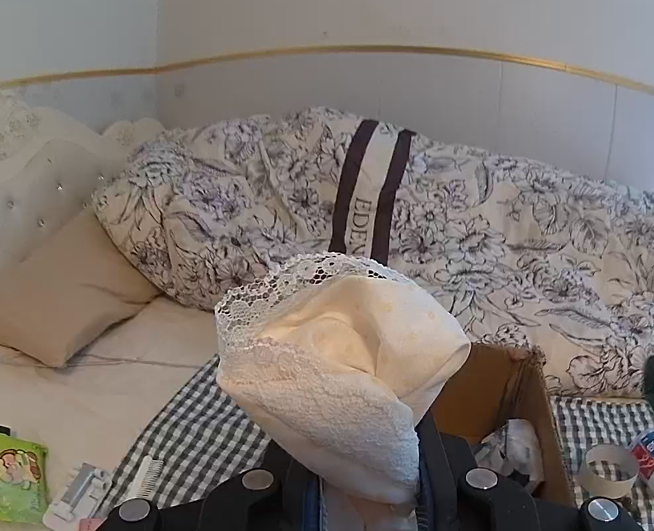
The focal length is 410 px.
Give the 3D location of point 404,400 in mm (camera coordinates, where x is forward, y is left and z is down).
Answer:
(83, -16, 29)

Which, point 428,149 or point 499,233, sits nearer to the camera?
point 499,233

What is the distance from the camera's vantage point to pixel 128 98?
4.529ft

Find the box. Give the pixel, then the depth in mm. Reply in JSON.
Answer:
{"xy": [513, 382], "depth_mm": 431}

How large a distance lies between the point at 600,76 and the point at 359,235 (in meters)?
0.991

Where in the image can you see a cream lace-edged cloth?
[341, 362]

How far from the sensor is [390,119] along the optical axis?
4.202 feet

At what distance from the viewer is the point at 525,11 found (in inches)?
39.73

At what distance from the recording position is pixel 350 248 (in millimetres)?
843

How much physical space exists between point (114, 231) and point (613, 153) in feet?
4.765

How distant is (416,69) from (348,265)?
4.294ft

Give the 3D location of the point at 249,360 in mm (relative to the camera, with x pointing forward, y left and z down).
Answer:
(81, 16, 19)

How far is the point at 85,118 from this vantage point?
3.916ft

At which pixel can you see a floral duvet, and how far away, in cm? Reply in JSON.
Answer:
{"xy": [513, 229], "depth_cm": 78.9}

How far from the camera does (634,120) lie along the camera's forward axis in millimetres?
999

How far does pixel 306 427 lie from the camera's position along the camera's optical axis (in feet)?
0.248

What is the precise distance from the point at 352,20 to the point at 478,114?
532mm

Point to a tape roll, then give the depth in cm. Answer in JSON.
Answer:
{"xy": [610, 471], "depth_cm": 38.7}

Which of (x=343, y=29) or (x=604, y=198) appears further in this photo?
(x=343, y=29)

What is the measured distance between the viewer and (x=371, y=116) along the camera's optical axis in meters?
1.296

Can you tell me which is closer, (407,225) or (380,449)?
(380,449)

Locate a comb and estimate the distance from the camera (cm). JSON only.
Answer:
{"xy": [146, 473], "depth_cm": 42.6}

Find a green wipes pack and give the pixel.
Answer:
(14, 471)
